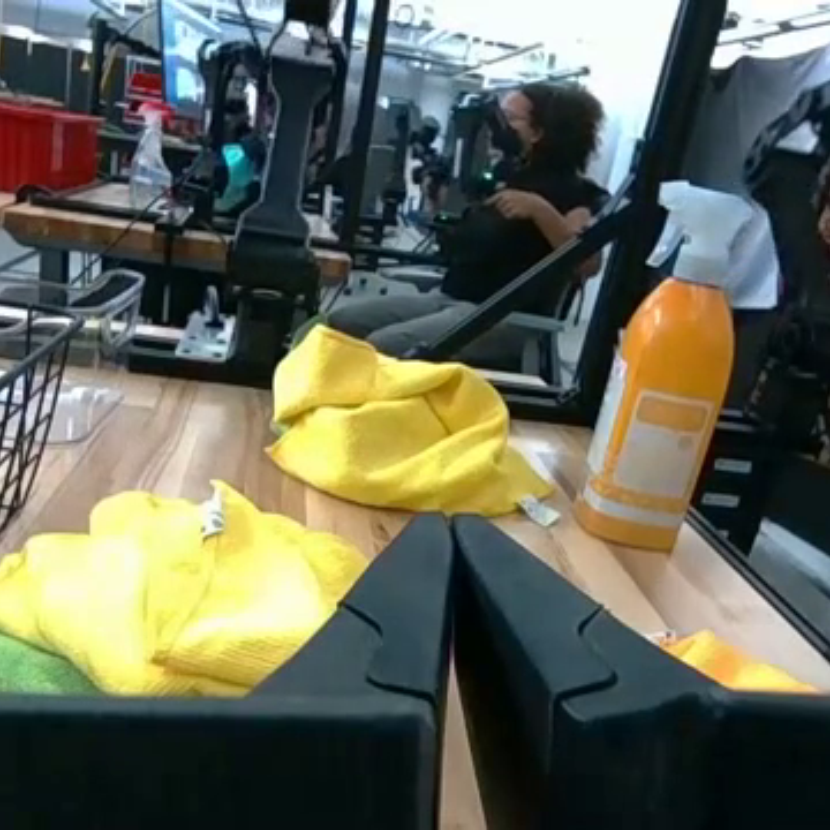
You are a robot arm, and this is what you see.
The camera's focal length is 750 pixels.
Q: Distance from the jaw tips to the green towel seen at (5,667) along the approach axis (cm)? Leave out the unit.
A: 14.5
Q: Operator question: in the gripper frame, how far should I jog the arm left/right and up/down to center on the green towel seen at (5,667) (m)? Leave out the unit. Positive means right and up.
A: [-0.162, -0.136]
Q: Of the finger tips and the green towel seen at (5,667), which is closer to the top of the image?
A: the finger tips
